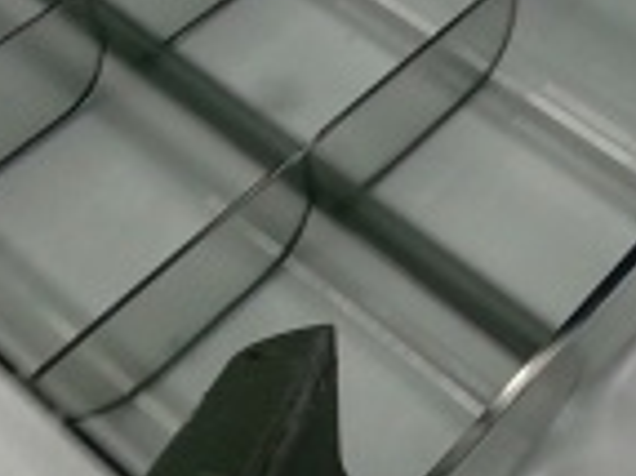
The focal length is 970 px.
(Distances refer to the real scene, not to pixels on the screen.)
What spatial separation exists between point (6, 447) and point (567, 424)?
0.098m

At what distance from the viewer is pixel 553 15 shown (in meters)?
0.220

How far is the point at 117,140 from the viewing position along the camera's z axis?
211mm

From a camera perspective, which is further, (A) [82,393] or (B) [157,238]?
(B) [157,238]

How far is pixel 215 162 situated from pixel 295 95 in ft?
0.077

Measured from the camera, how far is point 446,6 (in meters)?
0.225

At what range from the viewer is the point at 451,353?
176 millimetres

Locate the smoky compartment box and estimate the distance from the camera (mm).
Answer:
(220,149), 206 mm

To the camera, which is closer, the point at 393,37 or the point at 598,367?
the point at 598,367

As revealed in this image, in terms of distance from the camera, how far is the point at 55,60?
0.674ft

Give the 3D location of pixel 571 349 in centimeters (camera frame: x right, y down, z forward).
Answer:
(3.7, 1.6, 13.5)

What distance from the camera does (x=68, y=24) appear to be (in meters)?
0.203

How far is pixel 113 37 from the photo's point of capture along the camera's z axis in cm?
20.9

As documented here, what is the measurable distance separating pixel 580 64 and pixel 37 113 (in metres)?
0.113

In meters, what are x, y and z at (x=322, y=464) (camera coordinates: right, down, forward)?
(0.001, 0.020, 0.087)

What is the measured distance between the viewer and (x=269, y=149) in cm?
19.6

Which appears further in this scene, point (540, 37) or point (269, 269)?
point (540, 37)
